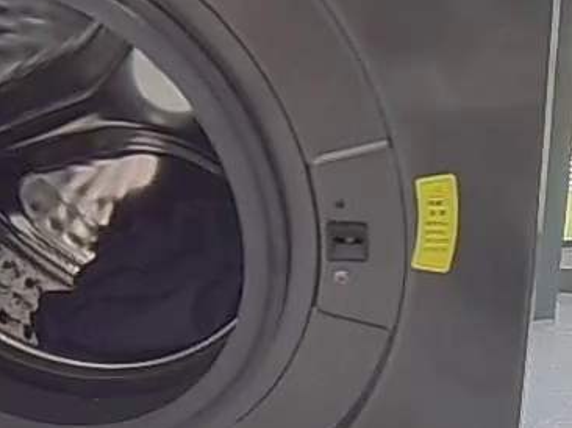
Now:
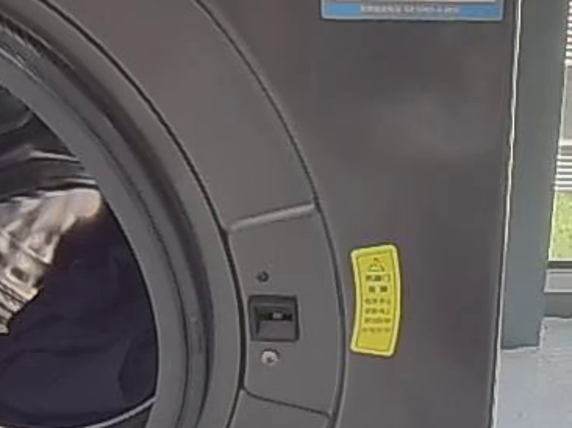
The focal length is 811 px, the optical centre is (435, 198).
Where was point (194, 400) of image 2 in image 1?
[273, 316]
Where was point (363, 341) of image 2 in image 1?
[423, 259]
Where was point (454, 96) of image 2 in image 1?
[506, 55]
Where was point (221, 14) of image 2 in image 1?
out of view
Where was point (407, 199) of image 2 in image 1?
[464, 135]
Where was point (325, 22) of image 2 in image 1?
out of view
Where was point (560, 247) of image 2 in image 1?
out of view
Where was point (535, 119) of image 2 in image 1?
[552, 102]
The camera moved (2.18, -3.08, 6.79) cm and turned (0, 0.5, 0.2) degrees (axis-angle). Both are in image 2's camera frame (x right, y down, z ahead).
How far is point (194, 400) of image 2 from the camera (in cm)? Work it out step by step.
In image 1: (273, 316)
Lens distortion: too large to triangulate
Depth by eye ≈ 37.1 cm
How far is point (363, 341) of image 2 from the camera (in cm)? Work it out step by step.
In image 1: (423, 259)
Lens distortion: small
With the camera's turn undone = (423, 259) rotated by (0, -0.5, -0.2) degrees = (416, 259)
Shift in y = 259 − 341 = -82 px
Pixels from centre = 259 − 198 = 61 px
Depth = (focal length × move down − pixels from centre × move ahead) ÷ shift = (811 × (-3.08) − 61 × 6.79) ÷ (-82) = (-2497.88 − 414.19) ÷ (-82) = -2912.07 ÷ (-82) = 35.5 cm
